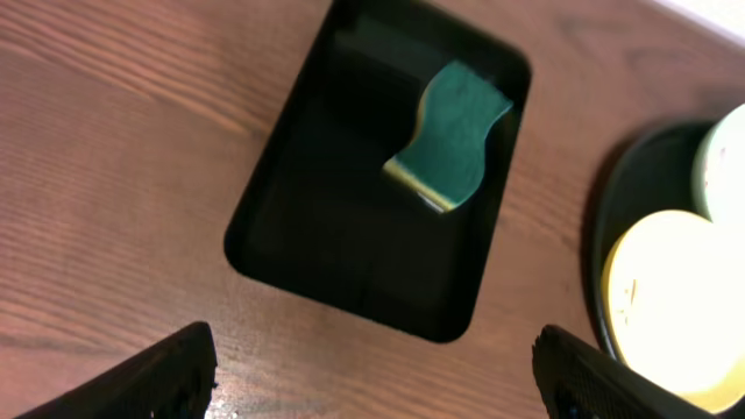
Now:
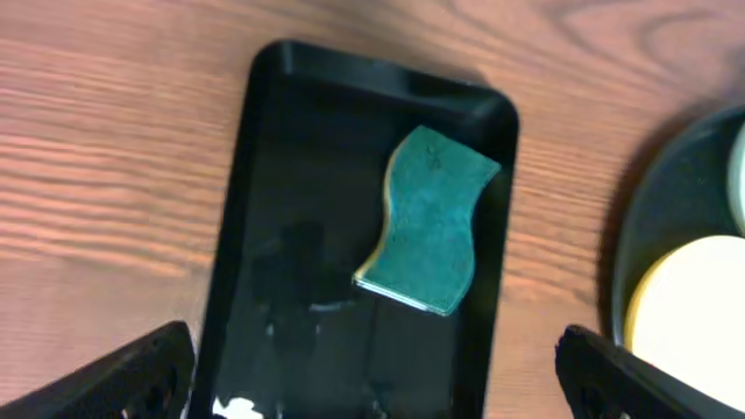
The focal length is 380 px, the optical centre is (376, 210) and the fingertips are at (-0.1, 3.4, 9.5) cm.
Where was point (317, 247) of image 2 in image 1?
[357, 141]
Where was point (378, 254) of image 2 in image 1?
[408, 147]
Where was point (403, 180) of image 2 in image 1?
[436, 96]
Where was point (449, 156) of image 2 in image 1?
[475, 87]
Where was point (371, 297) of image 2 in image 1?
[394, 192]
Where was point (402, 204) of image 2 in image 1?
[433, 113]
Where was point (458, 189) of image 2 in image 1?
[478, 113]
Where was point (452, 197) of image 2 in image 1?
[472, 118]
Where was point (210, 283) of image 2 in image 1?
[266, 143]
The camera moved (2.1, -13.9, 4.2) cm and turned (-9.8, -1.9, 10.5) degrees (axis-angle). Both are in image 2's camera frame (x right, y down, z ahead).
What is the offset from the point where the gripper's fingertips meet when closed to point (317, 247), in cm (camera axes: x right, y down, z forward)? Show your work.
Match in image 1: (357, 141)
Lens distortion: small
With the camera's turn undone = (357, 141) rotated by (9.8, 1.9, -10.5) degrees = (350, 75)
Shift in y = 75 − 247 = -172 px
Pixels from centre = 75 − 210 = -135 px
Depth = (focal length × move down − pixels from centre × move ahead) ÷ shift = (380 × (-13.9) − (-135) × 4.2) ÷ (-172) = (-5282 − (-567)) ÷ (-172) = -4715 ÷ (-172) = 27.4 cm
Right of the camera = (x − centre x) × depth ÷ focal length = (317 − 376) × 27.4 ÷ 380 = -4.3 cm
Down from the camera = (y − centre y) × depth ÷ focal length = (247 − 210) × 27.4 ÷ 380 = 2.7 cm
From the fingertips = (right, down, depth) − fingertips = (-4.3, 2.7, 27.4) − (-0.1, 3.4, 9.5) = (-4.2, -0.7, 17.9) cm
Would closing now pinch that exact spot? no
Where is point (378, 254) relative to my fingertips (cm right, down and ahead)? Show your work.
Match in image 1: (408, 147)
Lens distortion: small
With the camera's turn undone = (408, 147) rotated by (9.8, 1.9, -10.5) degrees = (404, 71)
Shift in y = 71 − 254 = -183 px
Pixels from centre = 71 − 210 = -139 px
Depth = (focal length × move down − pixels from centre × move ahead) ÷ shift = (380 × (-13.9) − (-139) × 4.2) ÷ (-183) = (-5282 − (-583.8)) ÷ (-183) = -4698.2 ÷ (-183) = 25.7 cm
Right of the camera = (x − centre x) × depth ÷ focal length = (378 − 376) × 25.7 ÷ 380 = 0.1 cm
Down from the camera = (y − centre y) × depth ÷ focal length = (254 − 210) × 25.7 ÷ 380 = 3.0 cm
From the fingertips = (right, down, depth) − fingertips = (0.1, 3.0, 25.7) − (-0.1, 3.4, 9.5) = (0.2, -0.4, 16.2) cm
Would closing now pinch that exact spot? no
